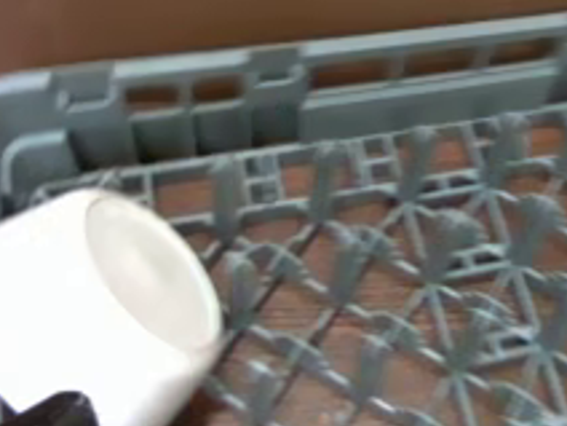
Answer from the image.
Give the depth of the spot at pixel (292, 25) relative to the camera.
1. 0.910 meters 2. 0.289 meters 3. 0.163 meters 4. 0.512 meters
4
how much behind the spot at pixel (183, 306) is the spot at pixel (410, 65)
1. 0.188 meters 2. 0.093 meters
2
Can you measure the spot at pixel (359, 290) to the spot at pixel (410, 65)?
1. 0.131 meters 2. 0.066 meters 3. 0.259 meters
1
Now determine: the spot at pixel (359, 290) or the spot at pixel (199, 344), which is farther from the camera?
1. the spot at pixel (199, 344) 2. the spot at pixel (359, 290)
2
Would you say the spot at pixel (351, 381) lies more than 0.72 meters from where the camera is?
1. No 2. Yes
1
How far away does the spot at pixel (148, 301) sit from the point where this was shot?
1. 0.772 meters 2. 0.386 meters 3. 0.546 meters
2
